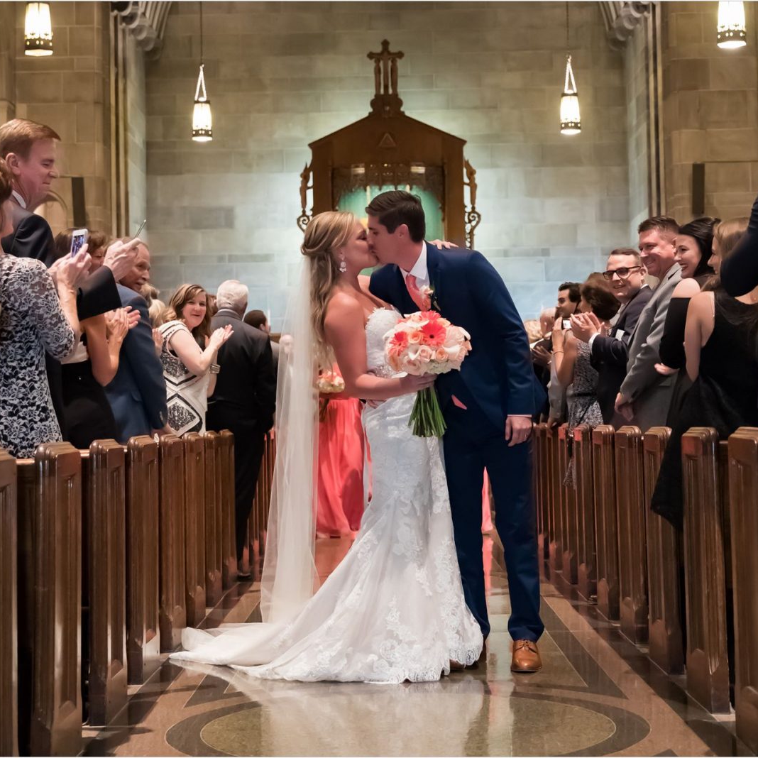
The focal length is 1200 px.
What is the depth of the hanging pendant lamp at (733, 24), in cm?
910.2
